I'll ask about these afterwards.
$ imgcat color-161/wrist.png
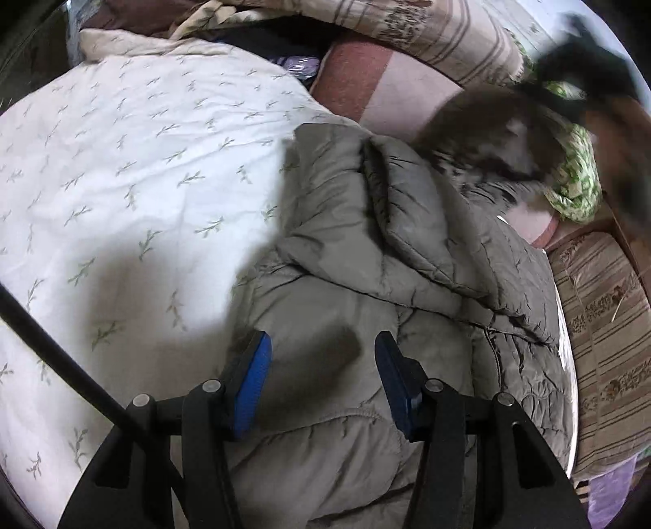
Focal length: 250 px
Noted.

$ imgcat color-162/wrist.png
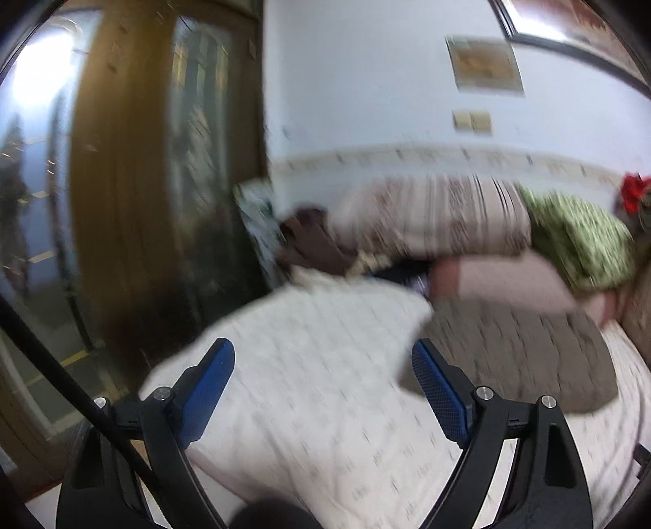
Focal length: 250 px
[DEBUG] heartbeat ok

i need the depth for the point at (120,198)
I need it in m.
0.622
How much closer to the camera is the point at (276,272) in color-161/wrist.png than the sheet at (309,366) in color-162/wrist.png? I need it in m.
0.386
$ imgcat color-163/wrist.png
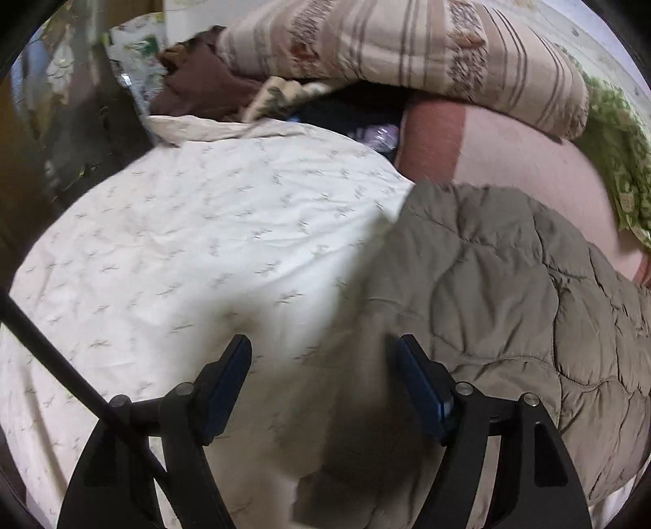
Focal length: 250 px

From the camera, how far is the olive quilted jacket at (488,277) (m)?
0.136
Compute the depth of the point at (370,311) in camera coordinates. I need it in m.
0.146
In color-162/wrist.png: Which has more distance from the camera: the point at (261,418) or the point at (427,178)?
point at (427,178)
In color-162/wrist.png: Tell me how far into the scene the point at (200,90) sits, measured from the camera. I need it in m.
0.790
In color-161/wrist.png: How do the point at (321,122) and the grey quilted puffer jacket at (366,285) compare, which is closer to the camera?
grey quilted puffer jacket at (366,285)
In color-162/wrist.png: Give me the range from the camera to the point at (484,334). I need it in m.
0.425
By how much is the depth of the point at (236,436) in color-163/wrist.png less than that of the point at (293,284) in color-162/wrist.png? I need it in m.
0.798
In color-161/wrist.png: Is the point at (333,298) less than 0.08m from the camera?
nope
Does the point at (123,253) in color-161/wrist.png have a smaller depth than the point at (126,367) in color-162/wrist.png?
yep
